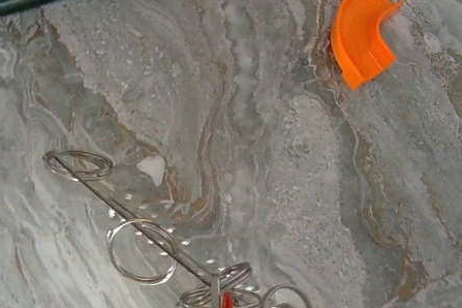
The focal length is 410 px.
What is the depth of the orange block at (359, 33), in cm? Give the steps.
Real size ≈ 6.6 cm
Edges: (332, 53), (403, 3)
Size in pixels = √((403 - 332)² + (53 - 3)²) = 87 px
Depth = focal length × real size / size in pixels = 410 × 6.6 / 87 = 31.1 cm
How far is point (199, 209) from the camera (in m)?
0.28
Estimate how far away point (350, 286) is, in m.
0.28
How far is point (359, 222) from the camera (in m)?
0.29
